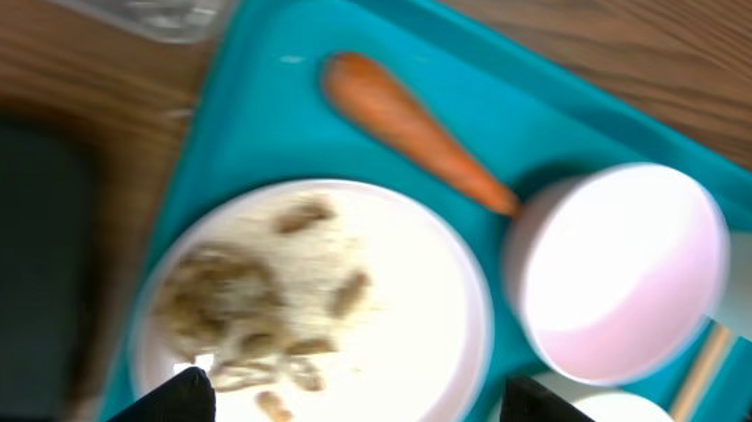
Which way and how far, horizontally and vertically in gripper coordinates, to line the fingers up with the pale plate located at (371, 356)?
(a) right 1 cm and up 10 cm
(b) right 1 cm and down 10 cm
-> (b) right 1 cm and down 10 cm
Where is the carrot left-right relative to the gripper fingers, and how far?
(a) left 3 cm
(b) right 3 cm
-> (b) right 3 cm
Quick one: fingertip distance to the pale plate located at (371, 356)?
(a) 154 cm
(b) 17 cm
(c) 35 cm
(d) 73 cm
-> (b) 17 cm
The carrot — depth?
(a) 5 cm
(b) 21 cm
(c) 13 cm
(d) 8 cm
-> (b) 21 cm
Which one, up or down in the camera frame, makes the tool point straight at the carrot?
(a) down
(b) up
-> (b) up
